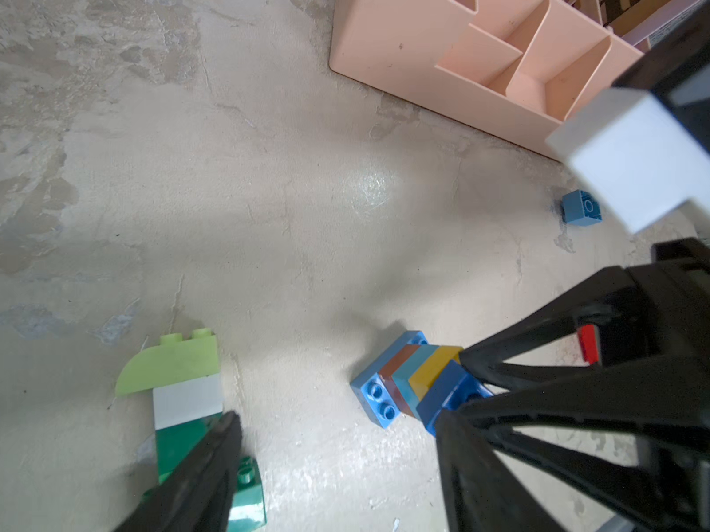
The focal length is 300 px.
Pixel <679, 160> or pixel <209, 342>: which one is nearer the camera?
pixel <679, 160>

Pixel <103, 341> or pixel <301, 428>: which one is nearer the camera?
pixel <103, 341>

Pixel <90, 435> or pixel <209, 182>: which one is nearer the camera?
pixel <90, 435>

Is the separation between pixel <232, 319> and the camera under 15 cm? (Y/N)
N.

